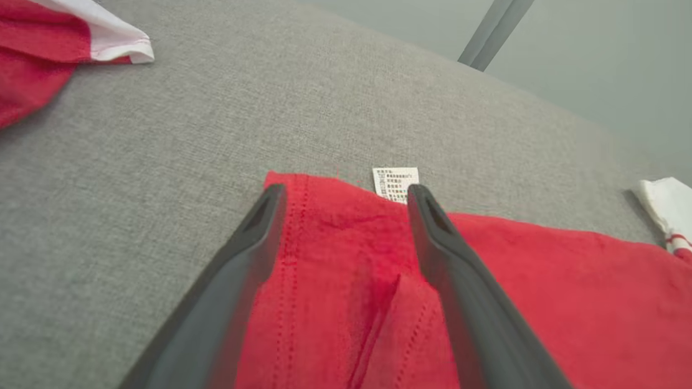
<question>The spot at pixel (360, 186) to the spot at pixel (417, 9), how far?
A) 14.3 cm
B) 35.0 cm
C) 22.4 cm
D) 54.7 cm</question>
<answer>D)</answer>
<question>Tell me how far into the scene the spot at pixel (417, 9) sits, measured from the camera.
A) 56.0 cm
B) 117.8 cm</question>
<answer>A)</answer>
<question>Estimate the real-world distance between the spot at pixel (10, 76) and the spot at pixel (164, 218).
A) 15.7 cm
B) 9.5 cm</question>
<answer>B)</answer>
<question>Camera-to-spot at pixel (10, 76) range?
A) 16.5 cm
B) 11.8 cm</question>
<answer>B)</answer>
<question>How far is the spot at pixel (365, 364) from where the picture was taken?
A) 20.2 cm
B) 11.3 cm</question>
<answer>B)</answer>
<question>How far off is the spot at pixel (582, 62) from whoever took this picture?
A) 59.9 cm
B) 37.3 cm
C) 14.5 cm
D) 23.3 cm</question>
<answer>A)</answer>
